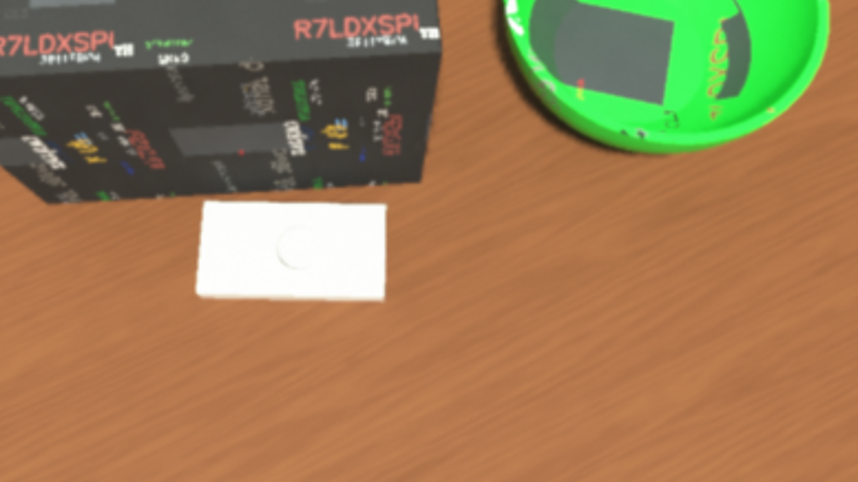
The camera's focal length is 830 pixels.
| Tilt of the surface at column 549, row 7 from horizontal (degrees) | 47 deg |
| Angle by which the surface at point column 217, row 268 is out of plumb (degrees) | 90 deg |
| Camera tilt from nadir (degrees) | 16 deg |
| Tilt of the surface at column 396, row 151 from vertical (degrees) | 0 deg |
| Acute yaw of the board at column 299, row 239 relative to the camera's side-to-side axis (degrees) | 0 deg |
